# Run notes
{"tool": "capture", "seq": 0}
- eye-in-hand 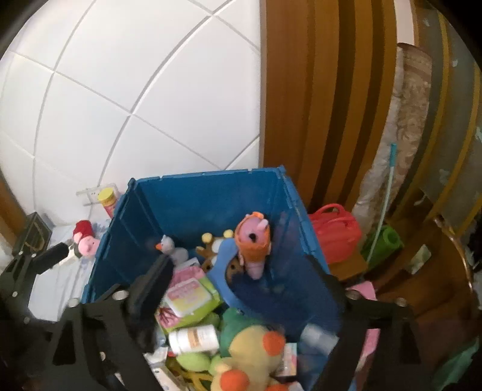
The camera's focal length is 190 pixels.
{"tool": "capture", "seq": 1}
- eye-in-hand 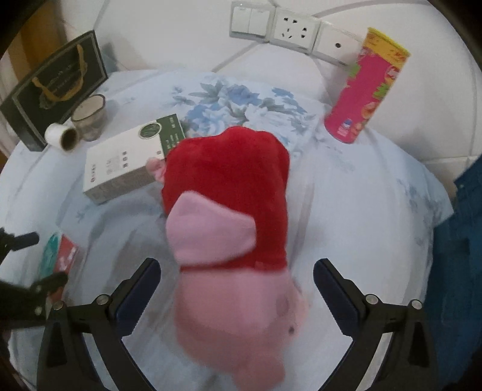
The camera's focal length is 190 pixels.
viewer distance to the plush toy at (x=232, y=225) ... 11 cm
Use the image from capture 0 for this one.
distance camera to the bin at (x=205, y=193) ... 49 cm
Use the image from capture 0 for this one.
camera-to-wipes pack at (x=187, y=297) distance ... 32 cm
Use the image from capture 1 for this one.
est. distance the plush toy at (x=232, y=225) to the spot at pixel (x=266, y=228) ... 2 cm
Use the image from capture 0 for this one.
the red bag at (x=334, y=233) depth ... 64 cm
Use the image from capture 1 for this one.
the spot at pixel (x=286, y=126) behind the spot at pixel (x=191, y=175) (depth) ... 15 cm
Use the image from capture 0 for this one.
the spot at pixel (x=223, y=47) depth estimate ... 41 cm
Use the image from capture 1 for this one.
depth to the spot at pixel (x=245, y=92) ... 30 cm
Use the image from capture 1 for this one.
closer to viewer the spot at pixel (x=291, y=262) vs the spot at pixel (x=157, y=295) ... the spot at pixel (x=157, y=295)
